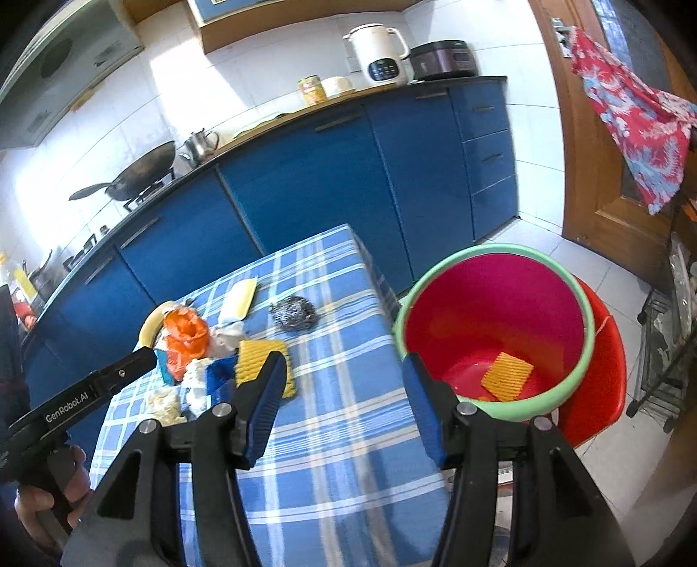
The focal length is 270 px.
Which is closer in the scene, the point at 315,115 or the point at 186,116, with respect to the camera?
the point at 315,115

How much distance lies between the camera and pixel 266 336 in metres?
0.343

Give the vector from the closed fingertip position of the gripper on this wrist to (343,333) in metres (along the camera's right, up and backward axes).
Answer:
(-0.005, -0.014, -0.173)

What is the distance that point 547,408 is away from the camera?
0.166m

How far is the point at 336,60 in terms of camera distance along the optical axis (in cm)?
94.6

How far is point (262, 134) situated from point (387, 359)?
650 mm

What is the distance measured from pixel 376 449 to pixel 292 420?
0.294 feet

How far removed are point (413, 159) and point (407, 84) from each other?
0.885 ft

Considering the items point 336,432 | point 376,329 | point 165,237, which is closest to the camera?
point 336,432

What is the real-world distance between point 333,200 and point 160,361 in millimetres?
651

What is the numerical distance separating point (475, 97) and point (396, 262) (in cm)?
78.7

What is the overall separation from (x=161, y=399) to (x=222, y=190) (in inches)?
22.31

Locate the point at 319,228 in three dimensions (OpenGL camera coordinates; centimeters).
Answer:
(-8.4, 18.6, -80.6)

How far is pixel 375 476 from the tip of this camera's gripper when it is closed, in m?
0.116

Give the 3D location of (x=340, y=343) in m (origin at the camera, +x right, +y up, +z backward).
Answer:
(-0.007, -0.060, -0.291)

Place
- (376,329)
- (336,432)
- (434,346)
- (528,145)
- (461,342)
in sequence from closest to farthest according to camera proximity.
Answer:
(336,432), (376,329), (434,346), (461,342), (528,145)

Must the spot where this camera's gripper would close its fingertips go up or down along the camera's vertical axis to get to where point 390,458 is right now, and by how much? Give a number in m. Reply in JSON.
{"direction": "down", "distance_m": 0.095}

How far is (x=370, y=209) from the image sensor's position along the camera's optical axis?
2.787 ft

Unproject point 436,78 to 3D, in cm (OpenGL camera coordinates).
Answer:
(41.2, 96.2, -89.3)

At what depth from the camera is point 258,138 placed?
23.88 inches

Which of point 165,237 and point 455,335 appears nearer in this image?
point 455,335

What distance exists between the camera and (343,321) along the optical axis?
1.037 ft

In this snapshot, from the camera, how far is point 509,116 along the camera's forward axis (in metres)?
0.892

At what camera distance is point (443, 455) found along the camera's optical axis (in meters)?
0.063

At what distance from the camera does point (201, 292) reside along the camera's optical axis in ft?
1.742

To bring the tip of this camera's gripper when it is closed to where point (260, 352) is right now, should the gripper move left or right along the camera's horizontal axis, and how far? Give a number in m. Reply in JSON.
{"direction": "left", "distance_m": 0.096}

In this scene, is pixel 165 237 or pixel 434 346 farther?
pixel 165 237
